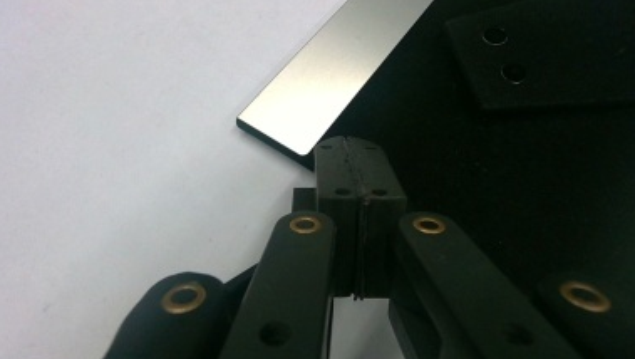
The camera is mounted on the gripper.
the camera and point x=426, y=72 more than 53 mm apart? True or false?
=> true
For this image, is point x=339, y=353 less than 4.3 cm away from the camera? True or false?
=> false
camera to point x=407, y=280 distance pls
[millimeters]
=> approx. 72 mm
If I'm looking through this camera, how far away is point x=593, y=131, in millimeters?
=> approx. 104 mm
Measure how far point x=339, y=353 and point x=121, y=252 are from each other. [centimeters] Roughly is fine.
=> approx. 7 cm
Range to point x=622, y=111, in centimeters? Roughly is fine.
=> approx. 11 cm
